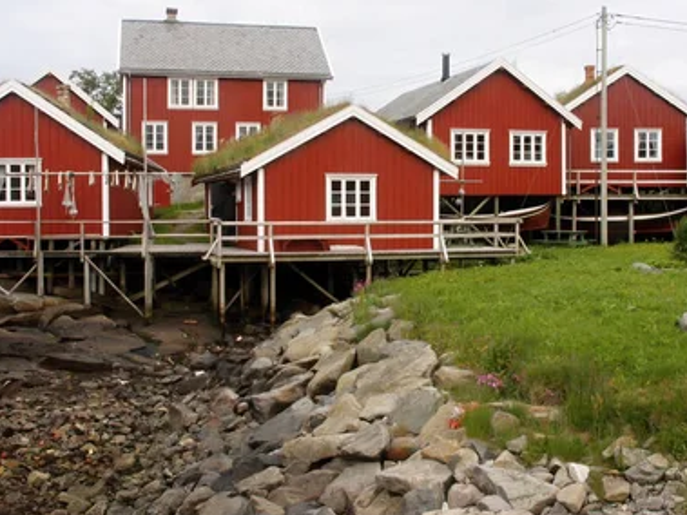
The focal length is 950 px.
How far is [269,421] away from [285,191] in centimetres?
1115

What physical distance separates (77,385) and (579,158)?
20151 mm

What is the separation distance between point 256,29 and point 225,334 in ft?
71.6

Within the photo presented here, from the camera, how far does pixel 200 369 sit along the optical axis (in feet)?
64.8

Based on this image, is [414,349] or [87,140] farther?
[87,140]

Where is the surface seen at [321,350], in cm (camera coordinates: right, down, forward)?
(-38, 164, 1674)

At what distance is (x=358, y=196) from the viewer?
24437 millimetres

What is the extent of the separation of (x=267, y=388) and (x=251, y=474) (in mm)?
4785

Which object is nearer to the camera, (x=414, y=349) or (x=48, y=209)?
(x=414, y=349)

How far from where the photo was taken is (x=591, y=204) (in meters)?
32.3

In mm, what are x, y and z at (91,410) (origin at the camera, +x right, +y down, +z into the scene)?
(-4360, 2650, 16664)

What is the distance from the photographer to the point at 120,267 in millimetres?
25209

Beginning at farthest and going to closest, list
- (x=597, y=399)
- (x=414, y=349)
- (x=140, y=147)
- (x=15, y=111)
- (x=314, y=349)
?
(x=140, y=147) > (x=15, y=111) > (x=314, y=349) > (x=414, y=349) > (x=597, y=399)

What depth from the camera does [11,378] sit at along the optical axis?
1832 centimetres

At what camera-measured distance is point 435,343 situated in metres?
14.1

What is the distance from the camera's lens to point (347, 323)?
18.0m

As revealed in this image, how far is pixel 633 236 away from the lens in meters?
32.1

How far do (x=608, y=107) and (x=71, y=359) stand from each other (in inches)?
802

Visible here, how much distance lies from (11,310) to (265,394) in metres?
10.3

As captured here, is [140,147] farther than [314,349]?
Yes

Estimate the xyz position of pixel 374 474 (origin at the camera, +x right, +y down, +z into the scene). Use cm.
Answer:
(33, 231, 1015)

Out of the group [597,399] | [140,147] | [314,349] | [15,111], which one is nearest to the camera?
[597,399]

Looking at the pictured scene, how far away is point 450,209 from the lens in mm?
30002
